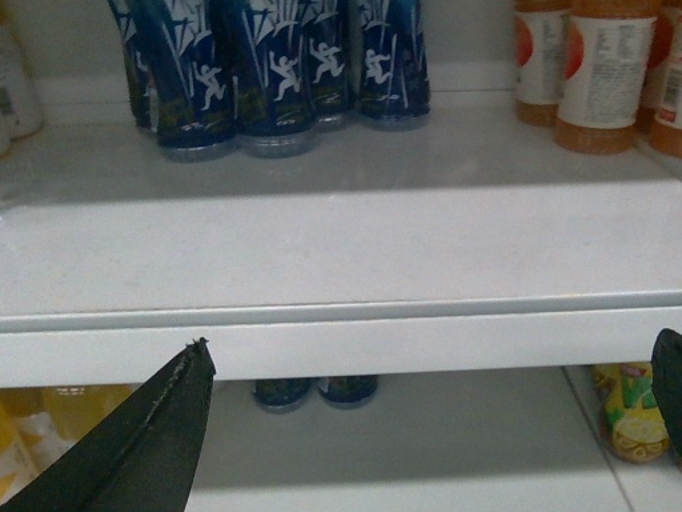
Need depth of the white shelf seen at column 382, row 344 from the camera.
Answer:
27.2 cm
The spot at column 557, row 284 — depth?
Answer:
27.3 cm
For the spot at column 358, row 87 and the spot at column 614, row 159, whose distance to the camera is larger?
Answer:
the spot at column 358, row 87
